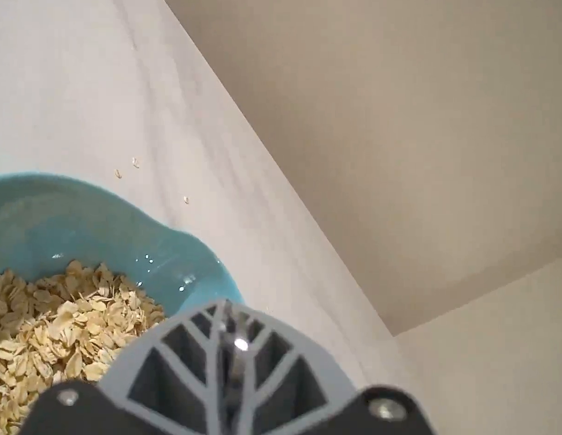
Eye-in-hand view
<question>Where along the depth axis is the bowl near x=23, y=187, counting from the camera? A rough figure will do. Tell me briefly.</question>
<answer>From where the picture was taken, the bowl near x=23, y=187 is about 6 inches away.</answer>
<question>Range to pixel x=385, y=3? A rough figure will do. Tell me briefly.</question>
<answer>Measured from the camera, pixel x=385, y=3 is 35 inches away.</answer>
<question>Between pixel x=143, y=48 and the bowl near x=23, y=187, what's the distance? A rough figure will do. Tell me briefly.</question>
<answer>As the crow flies, pixel x=143, y=48 to the bowl near x=23, y=187 is 16 inches.</answer>
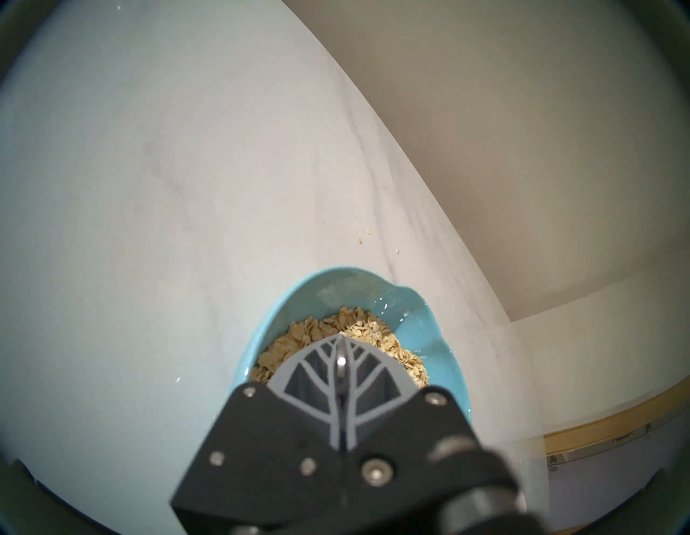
<question>Where along the depth axis is pixel x=350, y=216, counting from the camera? A rough figure will do. Tell me briefly.</question>
<answer>From where the picture was taken, pixel x=350, y=216 is about 12 inches away.</answer>
<question>Range to the handle near x=340, y=368? A rough figure will do. Tell me briefly.</question>
<answer>Measured from the camera, the handle near x=340, y=368 is 4 inches away.</answer>
<question>Between the handle near x=340, y=368 and pixel x=456, y=355, what's the distance? A rough figure will do. Tell me briefly.</question>
<answer>As the crow flies, the handle near x=340, y=368 to pixel x=456, y=355 is 14 inches.</answer>
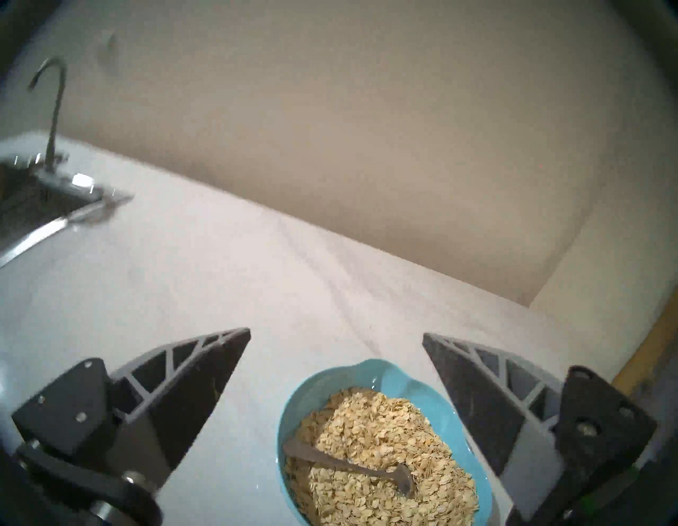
<question>Where along the depth axis is pixel x=409, y=425, counting from the camera? A rough figure will do. Tell me briefly.</question>
<answer>From where the picture was taken, pixel x=409, y=425 is about 12 inches away.</answer>
<question>Range to the scooper near x=344, y=466? A rough figure will do. Tell me briefly.</question>
<answer>Measured from the camera, the scooper near x=344, y=466 is 9 inches away.</answer>
<question>Between the scooper near x=344, y=466 and pixel x=409, y=425, what's the distance? A rough figure will do. Tell me briefly.</question>
<answer>As the crow flies, the scooper near x=344, y=466 to pixel x=409, y=425 is 4 inches.</answer>
